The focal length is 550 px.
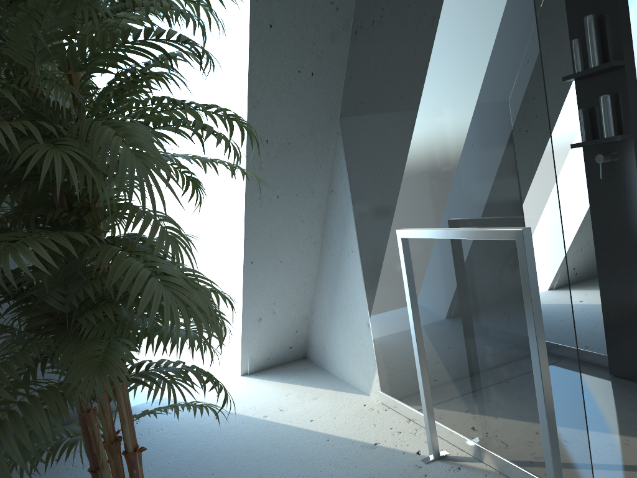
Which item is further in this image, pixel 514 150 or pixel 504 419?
pixel 504 419

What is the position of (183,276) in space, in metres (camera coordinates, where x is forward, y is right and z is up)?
(1.08, -0.26, -0.07)

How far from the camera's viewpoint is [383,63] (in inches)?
83.0

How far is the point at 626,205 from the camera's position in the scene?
2.32m

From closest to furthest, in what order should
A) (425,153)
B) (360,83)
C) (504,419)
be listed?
(504,419) < (425,153) < (360,83)

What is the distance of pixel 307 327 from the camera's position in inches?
134

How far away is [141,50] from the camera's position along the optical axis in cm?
127

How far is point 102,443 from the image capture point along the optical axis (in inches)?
52.1

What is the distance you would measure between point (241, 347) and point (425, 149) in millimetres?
1823

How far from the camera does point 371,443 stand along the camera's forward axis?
225 cm

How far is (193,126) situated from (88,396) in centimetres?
66

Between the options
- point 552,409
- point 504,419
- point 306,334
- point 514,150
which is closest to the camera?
point 552,409

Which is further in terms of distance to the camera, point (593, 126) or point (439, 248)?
point (593, 126)

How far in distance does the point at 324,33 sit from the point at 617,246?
155 cm

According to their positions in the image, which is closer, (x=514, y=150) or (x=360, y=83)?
(x=514, y=150)

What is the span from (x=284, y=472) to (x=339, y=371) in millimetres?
1005

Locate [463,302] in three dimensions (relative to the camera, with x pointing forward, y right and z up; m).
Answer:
(1.91, 0.50, -0.22)

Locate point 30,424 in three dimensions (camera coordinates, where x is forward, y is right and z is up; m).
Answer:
(0.97, -0.51, -0.33)

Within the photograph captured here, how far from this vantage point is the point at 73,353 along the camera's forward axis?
1.17 metres

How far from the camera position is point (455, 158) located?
1813 mm

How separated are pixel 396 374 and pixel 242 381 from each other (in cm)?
120

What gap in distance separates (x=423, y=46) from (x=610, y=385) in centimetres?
171

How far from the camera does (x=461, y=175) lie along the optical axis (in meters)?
1.80
